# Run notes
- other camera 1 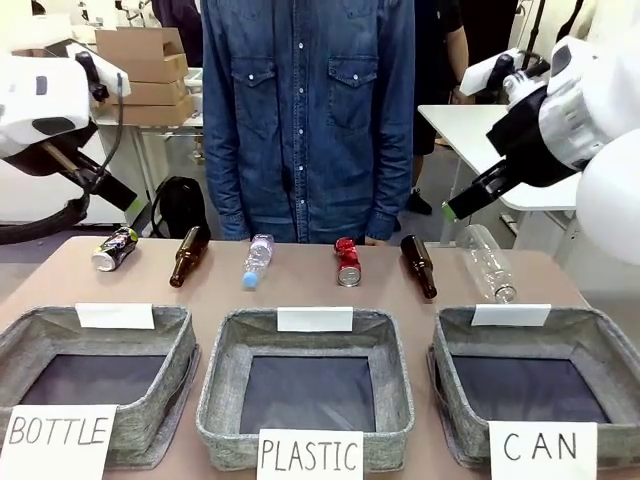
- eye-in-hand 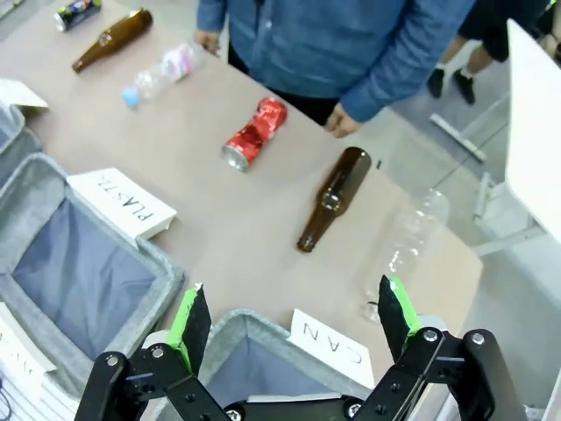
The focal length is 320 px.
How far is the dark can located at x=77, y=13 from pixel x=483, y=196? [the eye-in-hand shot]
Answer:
218.0 cm.
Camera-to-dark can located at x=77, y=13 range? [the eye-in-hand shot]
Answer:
50.6 cm.
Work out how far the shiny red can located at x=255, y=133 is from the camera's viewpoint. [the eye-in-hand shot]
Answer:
48.4 cm.
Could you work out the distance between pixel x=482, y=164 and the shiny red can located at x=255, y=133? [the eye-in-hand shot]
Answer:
200.6 cm.
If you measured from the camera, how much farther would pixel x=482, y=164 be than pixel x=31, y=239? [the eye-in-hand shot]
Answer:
148.6 cm.
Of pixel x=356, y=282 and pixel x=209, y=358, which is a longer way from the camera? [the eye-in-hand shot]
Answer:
Pixel x=356, y=282.
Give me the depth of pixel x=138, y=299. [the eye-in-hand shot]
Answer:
40.3 cm.
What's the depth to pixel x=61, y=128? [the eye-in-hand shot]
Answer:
46.1 cm.
